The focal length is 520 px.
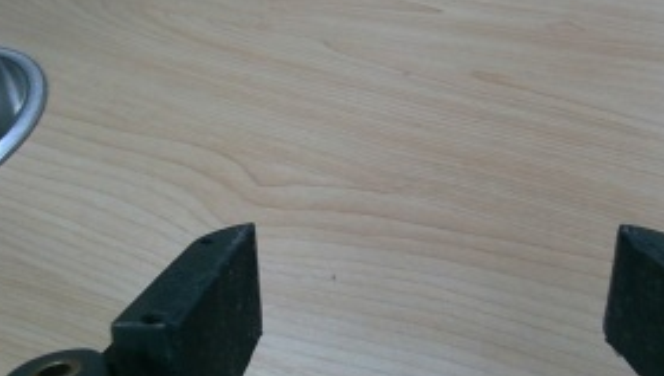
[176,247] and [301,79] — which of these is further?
[301,79]

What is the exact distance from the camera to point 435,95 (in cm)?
26.3

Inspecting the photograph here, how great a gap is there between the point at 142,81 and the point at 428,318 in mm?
216

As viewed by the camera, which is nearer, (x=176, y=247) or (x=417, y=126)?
(x=176, y=247)

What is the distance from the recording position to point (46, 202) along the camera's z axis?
25.5 centimetres

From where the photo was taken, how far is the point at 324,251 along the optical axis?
21.2 centimetres

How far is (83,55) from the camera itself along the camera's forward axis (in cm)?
33.5

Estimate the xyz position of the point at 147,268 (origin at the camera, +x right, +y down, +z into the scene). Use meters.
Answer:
(-0.076, 0.034, 0.220)

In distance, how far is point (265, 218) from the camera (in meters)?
0.23

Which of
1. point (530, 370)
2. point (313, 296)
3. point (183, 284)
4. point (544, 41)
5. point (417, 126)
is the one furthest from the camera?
point (544, 41)

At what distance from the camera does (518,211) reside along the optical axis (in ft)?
0.69

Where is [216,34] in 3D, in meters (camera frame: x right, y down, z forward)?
(-0.069, -0.093, 0.329)

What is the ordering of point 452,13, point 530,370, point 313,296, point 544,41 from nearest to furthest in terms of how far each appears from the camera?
point 530,370 → point 313,296 → point 544,41 → point 452,13

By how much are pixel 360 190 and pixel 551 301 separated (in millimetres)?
94

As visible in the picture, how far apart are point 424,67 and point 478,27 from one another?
0.05 metres

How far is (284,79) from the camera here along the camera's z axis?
0.29 m

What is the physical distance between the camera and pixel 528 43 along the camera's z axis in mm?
281

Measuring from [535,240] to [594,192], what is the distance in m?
0.04

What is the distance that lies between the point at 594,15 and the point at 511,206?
15.4 cm

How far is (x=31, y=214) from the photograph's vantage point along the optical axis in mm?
252

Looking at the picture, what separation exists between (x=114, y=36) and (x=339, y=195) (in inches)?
8.00

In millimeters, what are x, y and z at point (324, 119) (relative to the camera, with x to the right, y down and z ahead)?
(-3, -34, 264)

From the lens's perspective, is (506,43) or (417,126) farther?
(506,43)
